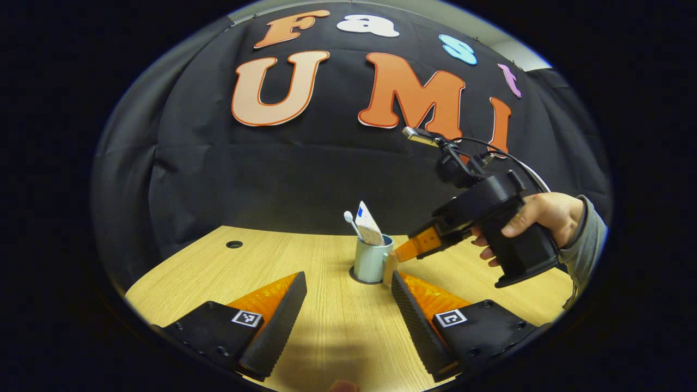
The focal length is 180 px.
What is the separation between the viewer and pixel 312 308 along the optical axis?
264mm

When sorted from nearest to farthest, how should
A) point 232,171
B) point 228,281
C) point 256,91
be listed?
point 228,281 → point 256,91 → point 232,171

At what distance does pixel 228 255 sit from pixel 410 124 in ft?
2.25

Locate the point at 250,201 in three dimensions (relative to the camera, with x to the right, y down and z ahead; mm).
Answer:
(-326, 6, 513)

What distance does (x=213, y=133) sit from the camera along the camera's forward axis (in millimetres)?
418

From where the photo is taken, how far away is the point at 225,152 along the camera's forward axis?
0.45m

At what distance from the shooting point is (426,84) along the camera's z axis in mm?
404

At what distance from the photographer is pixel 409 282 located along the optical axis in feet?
0.39

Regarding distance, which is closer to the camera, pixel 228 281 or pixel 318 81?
pixel 228 281

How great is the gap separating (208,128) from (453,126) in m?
0.84

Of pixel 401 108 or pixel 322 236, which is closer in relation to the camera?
pixel 401 108

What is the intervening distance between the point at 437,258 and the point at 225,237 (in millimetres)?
695

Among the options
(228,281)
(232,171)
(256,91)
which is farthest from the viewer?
(232,171)

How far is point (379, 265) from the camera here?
0.34 m

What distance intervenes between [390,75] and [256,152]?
1.617ft

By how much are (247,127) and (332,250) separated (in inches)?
19.91

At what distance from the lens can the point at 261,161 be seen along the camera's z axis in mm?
470

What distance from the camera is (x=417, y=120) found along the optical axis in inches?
17.83

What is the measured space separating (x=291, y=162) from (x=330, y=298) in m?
0.41

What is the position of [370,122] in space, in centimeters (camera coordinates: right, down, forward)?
(6.2, -24.9, 45.1)

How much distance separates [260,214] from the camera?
0.54 meters

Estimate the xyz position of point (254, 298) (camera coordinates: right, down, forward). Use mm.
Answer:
(-65, 78, 89)

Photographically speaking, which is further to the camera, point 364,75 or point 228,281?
point 364,75
